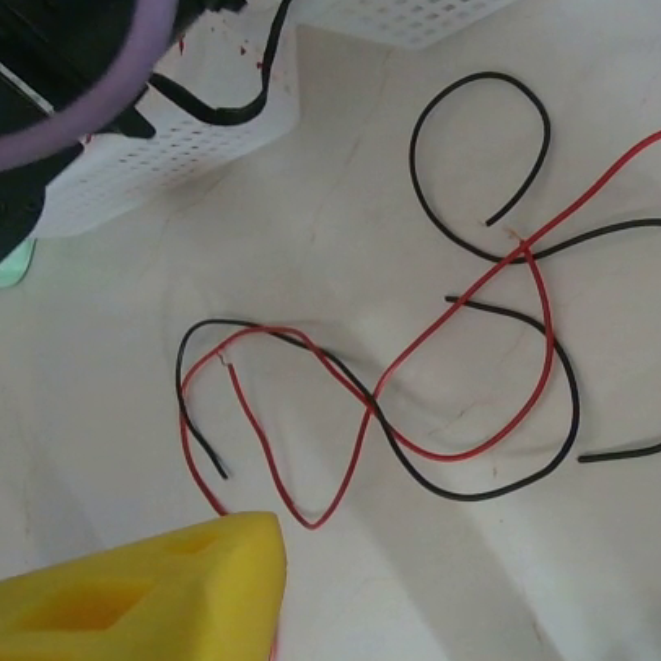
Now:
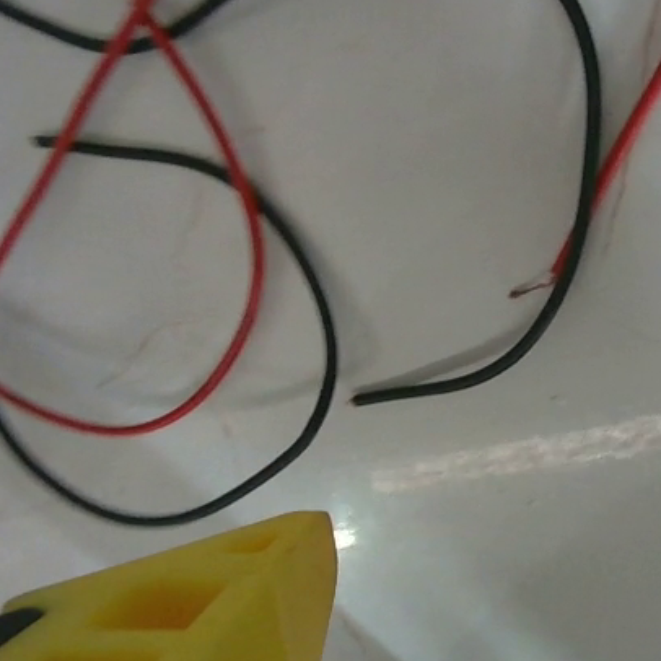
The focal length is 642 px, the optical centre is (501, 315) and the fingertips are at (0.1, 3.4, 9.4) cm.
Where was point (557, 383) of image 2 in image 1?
out of view
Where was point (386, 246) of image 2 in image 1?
[617, 373]
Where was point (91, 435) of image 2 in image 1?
[420, 455]
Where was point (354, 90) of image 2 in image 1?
[617, 293]
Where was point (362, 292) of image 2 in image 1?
[598, 396]
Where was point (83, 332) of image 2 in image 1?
[432, 401]
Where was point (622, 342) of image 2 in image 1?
out of view
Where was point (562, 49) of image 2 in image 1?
out of view
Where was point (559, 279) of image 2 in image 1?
out of view
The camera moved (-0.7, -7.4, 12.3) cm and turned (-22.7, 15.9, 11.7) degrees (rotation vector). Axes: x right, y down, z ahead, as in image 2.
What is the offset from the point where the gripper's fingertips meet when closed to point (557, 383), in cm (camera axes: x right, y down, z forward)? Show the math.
In image 1: out of view, so can't triangulate
Estimated depth ≈ 15.5 cm
Right of the camera = (x − centre x) × depth ÷ focal length = (557 − 501) × 15.5 ÷ 642 = 1.4 cm
Down from the camera = (y − centre y) × depth ÷ focal length = (383 − 315) × 15.5 ÷ 642 = 1.6 cm
Offset = (right, down, depth) − fingertips = (1.4, 1.6, 15.5) − (0.1, 3.4, 9.4) = (1.3, -1.8, 6.1) cm
Would closing now pinch that exact spot? no
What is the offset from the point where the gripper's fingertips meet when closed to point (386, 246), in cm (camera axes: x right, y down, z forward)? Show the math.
In image 1: (617, 373)
Lens distortion: small
With the camera's turn undone = (617, 373) rotated by (22.7, -15.9, -11.7) degrees = (420, 106)
Parallax in y = 106 − 246 = -140 px
Pixels from centre = 106 − 315 = -209 px
Depth = (focal length × move down − pixels from centre × move ahead) ÷ parallax = (642 × (-7.4) − (-209) × 12.3) ÷ (-140) = (-4750.8 − (-2570.7)) ÷ (-140) = -2180.1 ÷ (-140) = 15.6 cm
Right of the camera = (x − centre x) × depth ÷ focal length = (386 − 501) × 15.6 ÷ 642 = -2.8 cm
Down from the camera = (y − centre y) × depth ÷ focal length = (246 − 315) × 15.6 ÷ 642 = -1.7 cm
Offset = (right, down, depth) − fingertips = (-2.8, -1.7, 15.6) − (0.1, 3.4, 9.4) = (-2.9, -5.1, 6.2) cm
Would closing now pinch that exact spot? no
